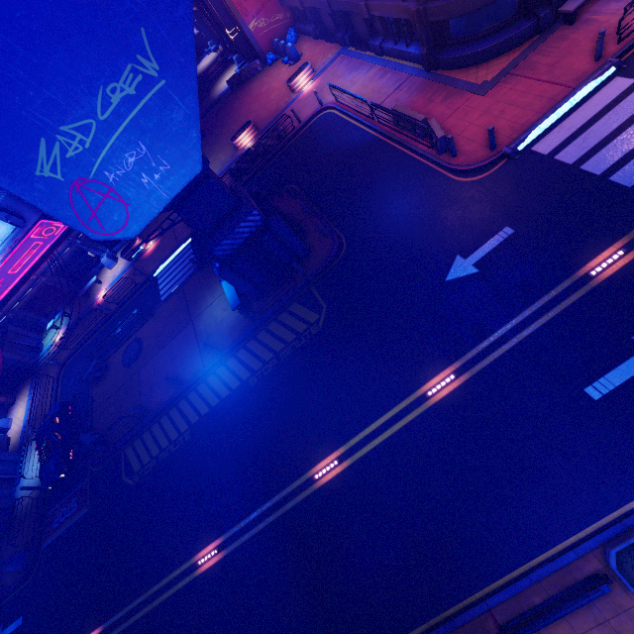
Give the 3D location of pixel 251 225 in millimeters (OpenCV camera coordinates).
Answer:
(-3055, -4250, 14703)

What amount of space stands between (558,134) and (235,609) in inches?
841

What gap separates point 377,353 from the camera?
40.8 feet

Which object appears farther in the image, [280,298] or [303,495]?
[280,298]

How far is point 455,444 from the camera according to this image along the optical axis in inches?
387

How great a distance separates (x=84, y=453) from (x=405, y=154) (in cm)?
2585

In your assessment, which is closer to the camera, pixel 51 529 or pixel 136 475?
pixel 136 475

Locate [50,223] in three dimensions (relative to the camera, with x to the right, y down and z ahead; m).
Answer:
(-7.96, -2.79, 9.45)

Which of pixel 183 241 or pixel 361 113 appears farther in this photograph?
pixel 183 241

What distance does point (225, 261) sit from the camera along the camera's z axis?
1538 cm

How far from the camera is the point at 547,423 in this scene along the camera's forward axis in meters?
8.90

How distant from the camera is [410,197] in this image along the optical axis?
14812mm

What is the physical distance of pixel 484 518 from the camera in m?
8.75

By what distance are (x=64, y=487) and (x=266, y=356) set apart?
16.3 metres

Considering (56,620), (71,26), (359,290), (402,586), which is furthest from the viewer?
(56,620)

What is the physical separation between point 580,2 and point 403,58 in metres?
8.61

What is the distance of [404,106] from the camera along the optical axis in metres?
17.4

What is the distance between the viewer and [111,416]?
1980 cm

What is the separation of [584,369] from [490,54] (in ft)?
51.0

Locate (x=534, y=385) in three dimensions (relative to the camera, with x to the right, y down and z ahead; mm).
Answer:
(6452, 2043, 9406)

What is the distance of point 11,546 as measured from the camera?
1964cm

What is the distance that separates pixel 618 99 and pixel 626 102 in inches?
12.8

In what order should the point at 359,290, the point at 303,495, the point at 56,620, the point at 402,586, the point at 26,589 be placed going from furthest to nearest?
the point at 26,589, the point at 56,620, the point at 359,290, the point at 303,495, the point at 402,586
